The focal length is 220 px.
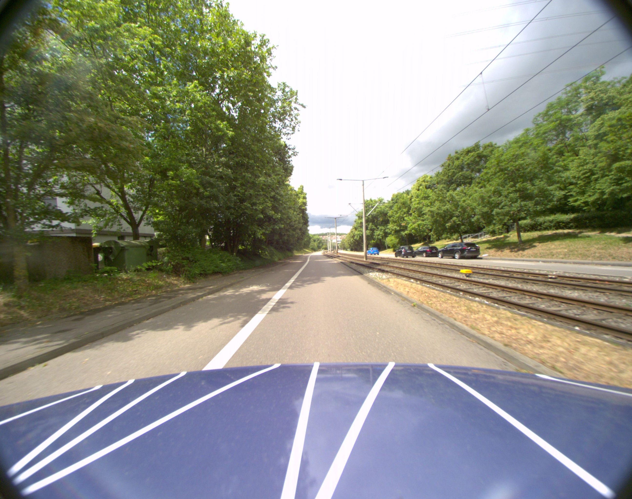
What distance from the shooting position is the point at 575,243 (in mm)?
16934

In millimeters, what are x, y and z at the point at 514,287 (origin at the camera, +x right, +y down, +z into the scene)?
(7356, 1316, 8268)

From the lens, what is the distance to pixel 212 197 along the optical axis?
32.2 ft

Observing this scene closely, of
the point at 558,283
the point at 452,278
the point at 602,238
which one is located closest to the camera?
the point at 558,283

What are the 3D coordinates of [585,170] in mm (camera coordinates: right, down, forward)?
(22772, -6907, 18859)

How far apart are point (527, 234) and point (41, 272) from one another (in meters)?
38.9

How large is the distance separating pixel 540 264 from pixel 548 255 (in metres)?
4.20

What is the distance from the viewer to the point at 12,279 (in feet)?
20.5

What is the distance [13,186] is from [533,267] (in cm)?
2184

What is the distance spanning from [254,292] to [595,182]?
28.6 metres

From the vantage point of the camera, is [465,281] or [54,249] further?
[465,281]

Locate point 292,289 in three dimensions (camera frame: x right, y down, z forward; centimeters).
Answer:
(-104, 160, 945)

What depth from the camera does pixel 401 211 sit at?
43968 millimetres

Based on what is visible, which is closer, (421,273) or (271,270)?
(421,273)

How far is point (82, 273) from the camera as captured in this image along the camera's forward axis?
23.7 ft

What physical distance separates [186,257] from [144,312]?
507 cm

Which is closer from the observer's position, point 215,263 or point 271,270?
point 215,263

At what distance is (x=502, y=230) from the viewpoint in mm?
30674

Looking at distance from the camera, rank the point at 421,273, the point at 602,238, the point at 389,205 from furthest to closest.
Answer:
the point at 389,205
the point at 602,238
the point at 421,273

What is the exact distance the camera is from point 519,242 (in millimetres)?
21687

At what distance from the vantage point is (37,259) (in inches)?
244

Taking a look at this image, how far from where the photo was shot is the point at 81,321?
18.0ft

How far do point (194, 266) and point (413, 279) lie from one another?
1131cm
